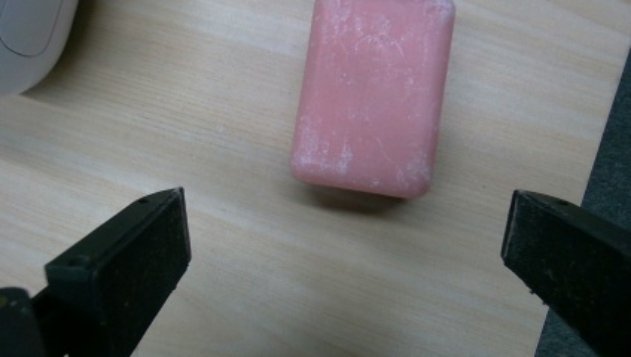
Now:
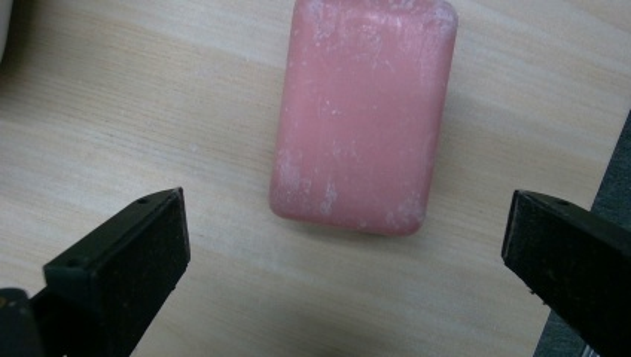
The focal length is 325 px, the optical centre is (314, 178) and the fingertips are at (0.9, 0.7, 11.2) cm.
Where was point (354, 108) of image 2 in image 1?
[367, 79]
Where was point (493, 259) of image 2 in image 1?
[498, 232]
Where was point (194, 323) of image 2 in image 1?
[212, 296]
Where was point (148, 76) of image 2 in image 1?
[183, 67]
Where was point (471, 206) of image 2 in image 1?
[474, 181]
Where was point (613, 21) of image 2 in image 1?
[594, 18]
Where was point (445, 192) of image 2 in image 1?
[450, 168]
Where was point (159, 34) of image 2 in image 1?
[196, 32]
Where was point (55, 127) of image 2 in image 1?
[98, 111]
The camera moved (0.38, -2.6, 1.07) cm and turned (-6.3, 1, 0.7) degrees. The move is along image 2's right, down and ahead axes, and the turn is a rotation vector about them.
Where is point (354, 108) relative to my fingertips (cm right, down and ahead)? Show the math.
Match in image 1: (367, 79)
Lens distortion: small
Corrected for the turn = (367, 79) rotated by (6.3, -1, -0.7) degrees = (362, 38)
Shift in y = 38 - 108 = -70 px
Pixels from centre = 38 - 178 = -140 px
Depth = (focal length * move down - pixels from centre * move ahead) / shift = (325 * (-2.6) - (-140) * 1.07) / (-70) = (-845 - (-149.8)) / (-70) = -695.2 / (-70) = 9.9 cm
Right of the camera = (x - centre x) * depth / focal length = (354 - 314) * 9.9 / 325 = 1.2 cm
Down from the camera = (y - centre y) * depth / focal length = (108 - 178) * 9.9 / 325 = -2.1 cm
From the fingertips = (right, down, depth) - fingertips = (1.2, -2.1, 9.9) - (0.9, 0.7, 11.2) = (0.3, -2.8, -1.3) cm
Between the fingers? no
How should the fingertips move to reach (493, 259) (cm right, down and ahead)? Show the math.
Match in image 1: (498, 232)
Lens distortion: small
Corrected for the turn = (498, 232) rotated by (6.3, -1, -0.7) degrees = (489, 193)
Shift in y = 193 - 259 = -66 px
Pixels from centre = 193 - 178 = 15 px
Depth = (focal length * move down - pixels from centre * move ahead) / shift = (325 * (-2.6) - 15 * 1.07) / (-66) = (-845 - 16.05) / (-66) = -861.05 / (-66) = 13.0 cm
Right of the camera = (x - centre x) * depth / focal length = (493 - 314) * 13.0 / 325 = 7.2 cm
Down from the camera = (y - centre y) * depth / focal length = (259 - 178) * 13.0 / 325 = 3.2 cm
From the fingertips = (right, down, depth) - fingertips = (7.2, 3.2, 13.0) - (0.9, 0.7, 11.2) = (6.3, 2.5, 1.8) cm
Between the fingers? no
